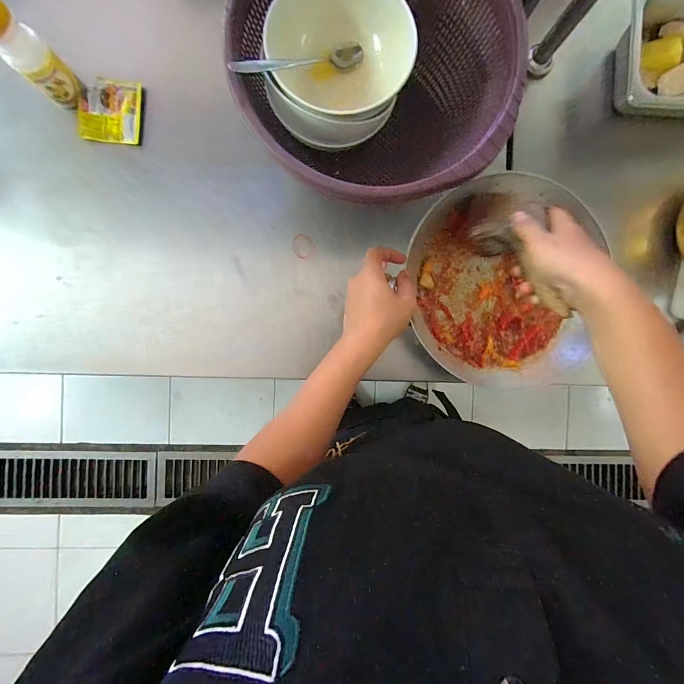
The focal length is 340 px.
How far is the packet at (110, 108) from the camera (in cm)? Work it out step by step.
Opposite edges: (75, 112), (144, 112)
True size ≈ 9.4 cm
Size in pixels = 144 - 75 = 69 px
Depth = focal length × true size / size in pixels = 340 × 9.4 / 69 = 46.3 cm
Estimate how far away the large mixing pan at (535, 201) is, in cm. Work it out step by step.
Opposite edges: (511, 170), (510, 387)
True size ≈ 29.1 cm
Size in pixels = √((511 - 510)² + (387 - 170)²) = 217 px
Depth = focal length × true size / size in pixels = 340 × 29.1 / 217 = 45.6 cm
